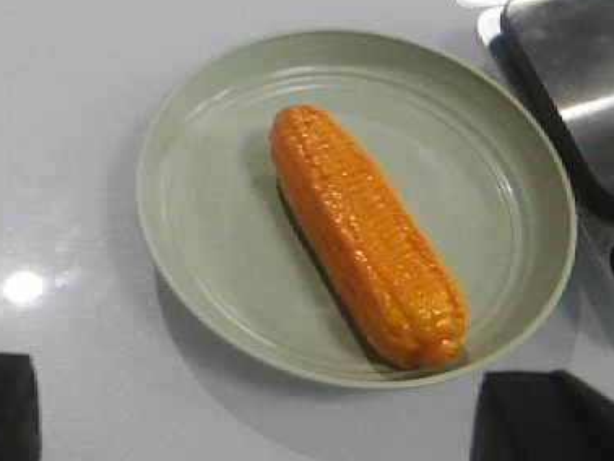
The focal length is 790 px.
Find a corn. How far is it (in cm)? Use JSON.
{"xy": [402, 297], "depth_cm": 31.0}
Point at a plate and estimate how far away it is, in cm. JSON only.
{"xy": [475, 169], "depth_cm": 39.5}
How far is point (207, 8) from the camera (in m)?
0.46
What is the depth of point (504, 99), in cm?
39.3
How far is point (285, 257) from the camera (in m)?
0.36
